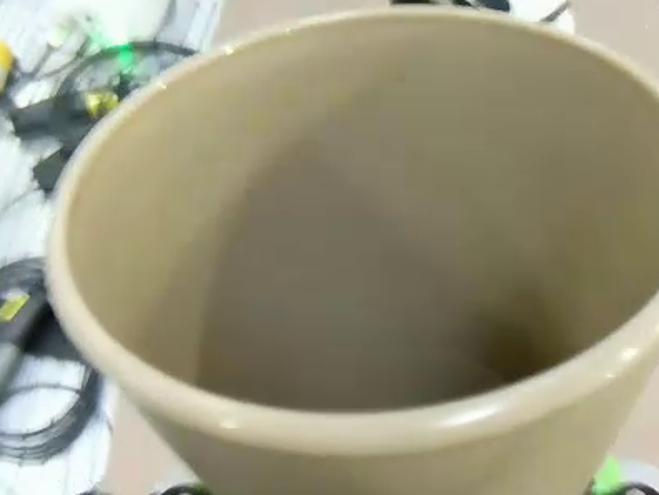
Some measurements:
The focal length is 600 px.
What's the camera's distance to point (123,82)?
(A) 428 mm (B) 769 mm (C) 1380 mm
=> B
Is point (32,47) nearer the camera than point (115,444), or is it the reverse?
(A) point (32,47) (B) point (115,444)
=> B
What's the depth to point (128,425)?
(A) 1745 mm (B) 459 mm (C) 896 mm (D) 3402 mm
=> B
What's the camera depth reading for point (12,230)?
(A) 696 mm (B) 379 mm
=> A
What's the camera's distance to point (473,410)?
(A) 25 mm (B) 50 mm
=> B
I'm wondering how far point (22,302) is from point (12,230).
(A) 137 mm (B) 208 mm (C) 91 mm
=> A
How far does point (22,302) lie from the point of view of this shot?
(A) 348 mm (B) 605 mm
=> B
